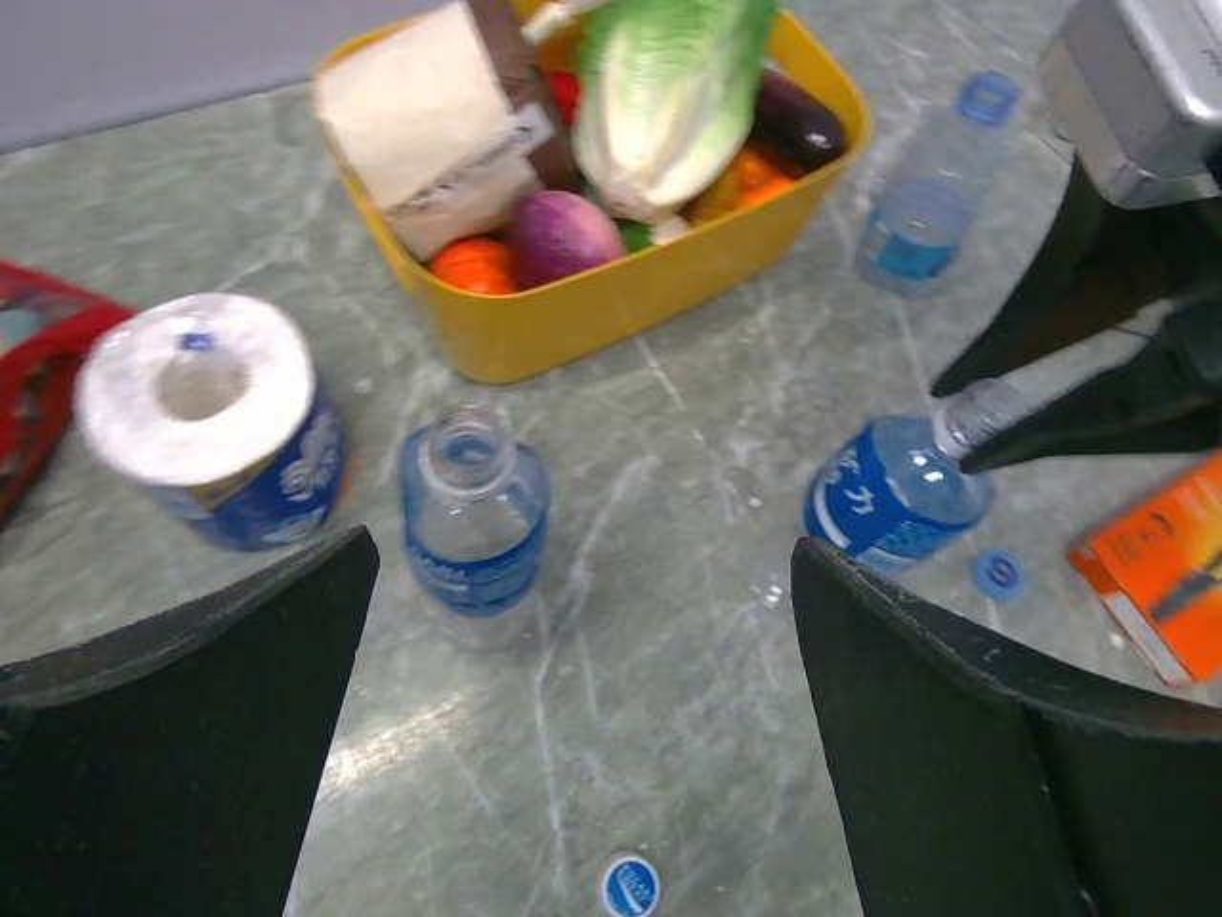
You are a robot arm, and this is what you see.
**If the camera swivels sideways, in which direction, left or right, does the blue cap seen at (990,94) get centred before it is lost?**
right

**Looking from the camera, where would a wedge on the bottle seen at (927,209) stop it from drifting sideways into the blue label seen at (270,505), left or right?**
left

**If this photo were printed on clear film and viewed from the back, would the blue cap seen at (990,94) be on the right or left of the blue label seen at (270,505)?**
left

